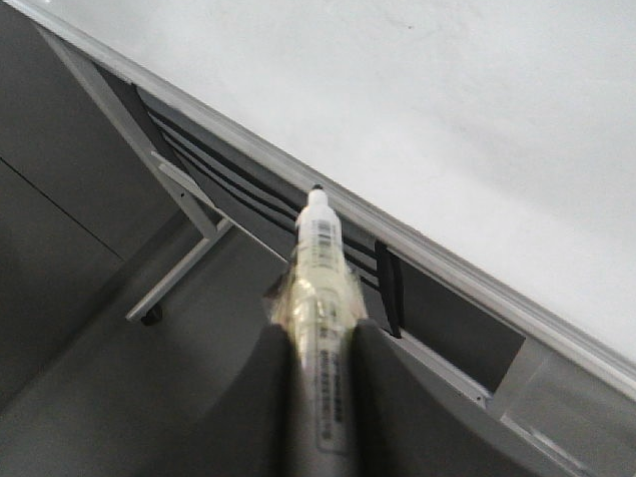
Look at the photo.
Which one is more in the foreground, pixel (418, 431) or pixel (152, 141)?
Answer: pixel (418, 431)
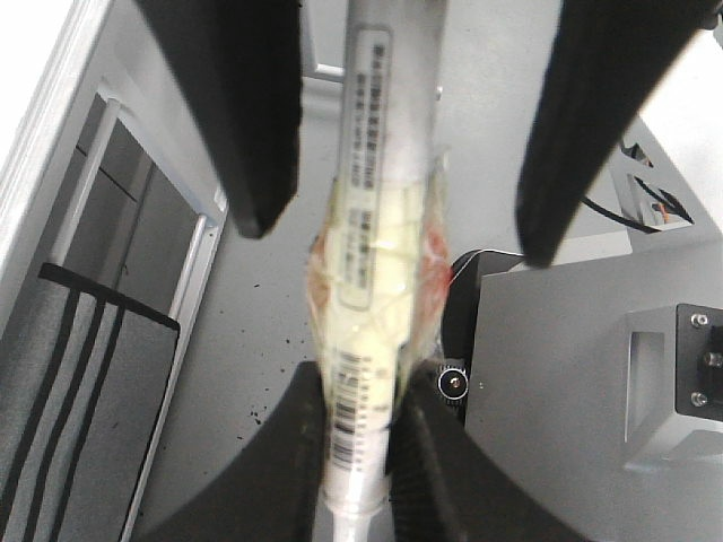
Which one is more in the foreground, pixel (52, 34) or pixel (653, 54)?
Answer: pixel (653, 54)
